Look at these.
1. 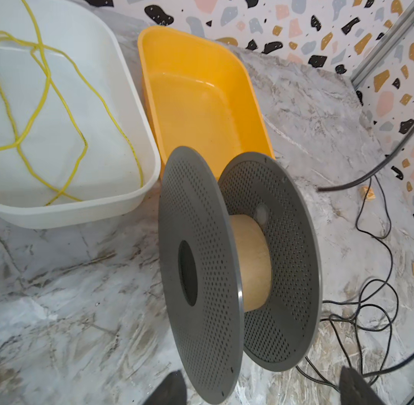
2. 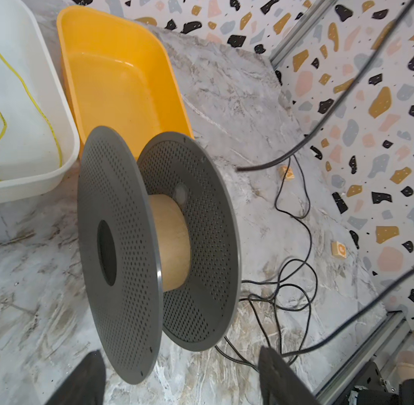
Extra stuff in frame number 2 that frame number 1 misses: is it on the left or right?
Right
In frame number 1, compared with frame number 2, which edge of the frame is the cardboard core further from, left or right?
Left
